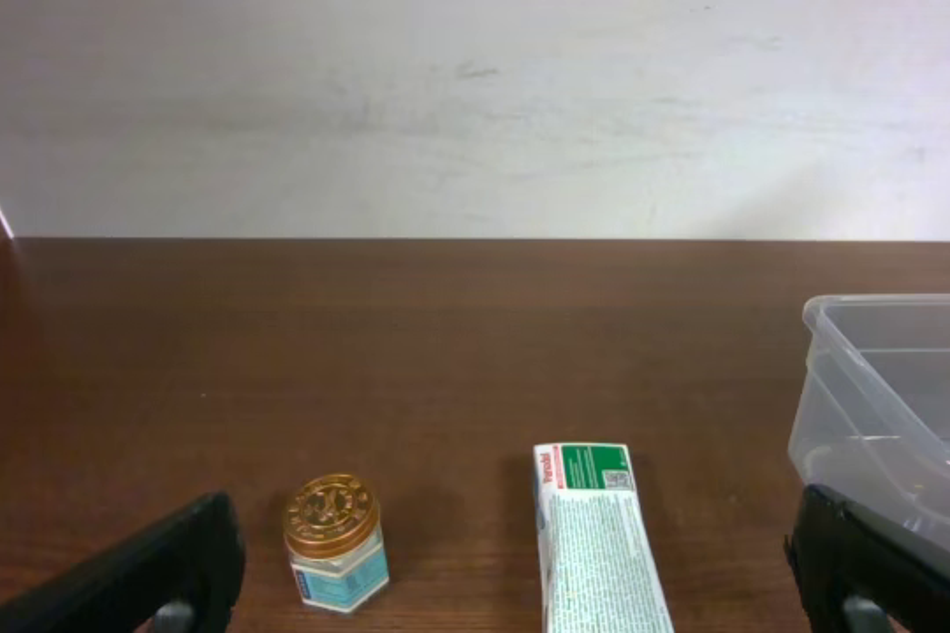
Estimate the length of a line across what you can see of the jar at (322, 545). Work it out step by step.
Physical span ≈ 3.8 cm
Edge pixels: (290, 550), (382, 538)
Apparent span = sqrt((382 - 290)^2 + (550 - 538)^2) = 93 px
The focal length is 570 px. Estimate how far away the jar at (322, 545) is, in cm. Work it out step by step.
Depth = focal length * physical span / apparent span = 570 * 3.8 / 93 = 23.3 cm
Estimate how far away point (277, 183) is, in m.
0.60
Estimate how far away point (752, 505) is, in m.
0.31
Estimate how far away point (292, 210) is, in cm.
61.9
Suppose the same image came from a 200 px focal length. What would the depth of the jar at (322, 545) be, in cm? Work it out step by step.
Depth = focal length * physical span / apparent span = 200 * 3.8 / 93 = 8.2 cm
